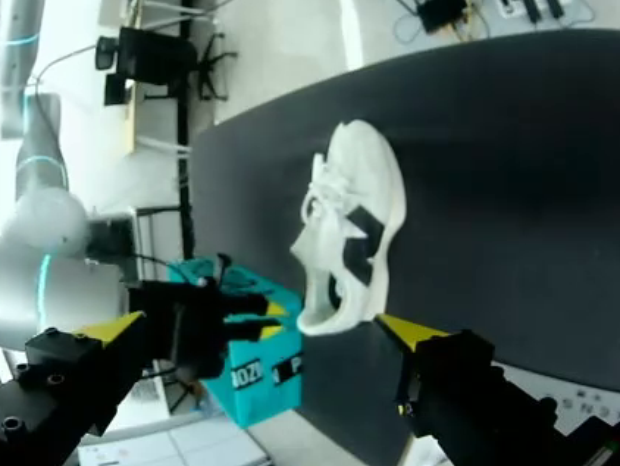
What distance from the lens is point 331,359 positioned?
552mm

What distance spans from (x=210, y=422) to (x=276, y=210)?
3.319 m

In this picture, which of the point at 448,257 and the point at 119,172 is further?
the point at 119,172

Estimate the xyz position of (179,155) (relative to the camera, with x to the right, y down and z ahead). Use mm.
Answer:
(-1399, -837, 3072)

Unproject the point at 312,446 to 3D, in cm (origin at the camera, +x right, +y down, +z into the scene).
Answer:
(8.6, 168.8, 204.1)

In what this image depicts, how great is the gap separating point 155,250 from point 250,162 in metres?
2.804

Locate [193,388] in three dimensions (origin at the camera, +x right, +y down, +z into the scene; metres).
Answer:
(-1.240, 1.802, 3.020)

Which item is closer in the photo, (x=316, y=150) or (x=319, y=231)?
(x=319, y=231)

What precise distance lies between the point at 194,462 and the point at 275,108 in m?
3.219

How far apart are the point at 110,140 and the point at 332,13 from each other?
2.452 meters

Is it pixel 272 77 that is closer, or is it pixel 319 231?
pixel 319 231

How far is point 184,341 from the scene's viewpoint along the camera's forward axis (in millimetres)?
246

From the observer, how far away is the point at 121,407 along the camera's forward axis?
271.9 cm

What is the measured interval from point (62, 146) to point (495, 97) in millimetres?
3280

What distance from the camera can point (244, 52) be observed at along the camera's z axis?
203.2 centimetres

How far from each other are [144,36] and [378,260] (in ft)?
7.666

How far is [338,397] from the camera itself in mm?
544

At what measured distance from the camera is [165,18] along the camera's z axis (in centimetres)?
247.9

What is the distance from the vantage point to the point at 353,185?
384mm

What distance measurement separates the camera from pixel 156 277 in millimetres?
3049

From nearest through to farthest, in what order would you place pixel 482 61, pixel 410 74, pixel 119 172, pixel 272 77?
pixel 482 61
pixel 410 74
pixel 272 77
pixel 119 172

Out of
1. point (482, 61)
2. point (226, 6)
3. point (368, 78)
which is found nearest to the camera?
point (482, 61)

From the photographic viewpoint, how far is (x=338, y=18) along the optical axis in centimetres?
131.1
